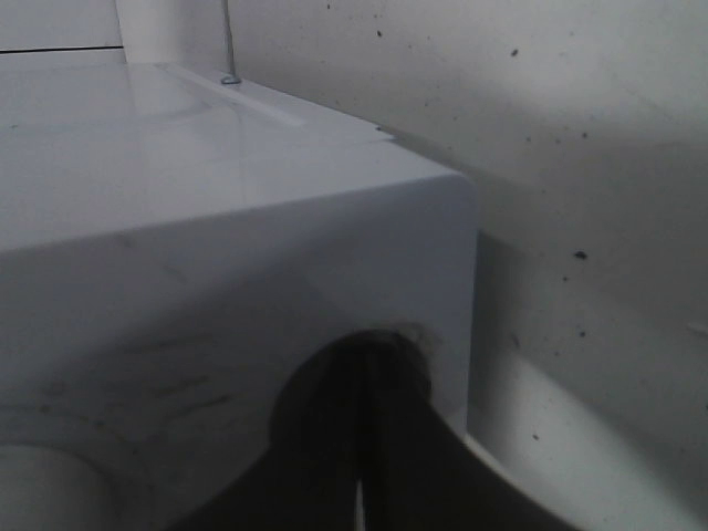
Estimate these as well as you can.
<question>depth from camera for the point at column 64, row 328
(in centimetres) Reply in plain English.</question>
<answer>Close to 7.7 cm.</answer>
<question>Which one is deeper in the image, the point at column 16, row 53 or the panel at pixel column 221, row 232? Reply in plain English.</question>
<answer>The point at column 16, row 53.</answer>
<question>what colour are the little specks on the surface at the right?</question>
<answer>Dark brown or black</answer>
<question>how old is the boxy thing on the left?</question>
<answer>I can't tell its age from a photo.</answer>
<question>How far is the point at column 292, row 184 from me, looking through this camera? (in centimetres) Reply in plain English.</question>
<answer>9.5 cm.</answer>
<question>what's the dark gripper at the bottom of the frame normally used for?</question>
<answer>It's normally used for grasping and holding things.</answer>
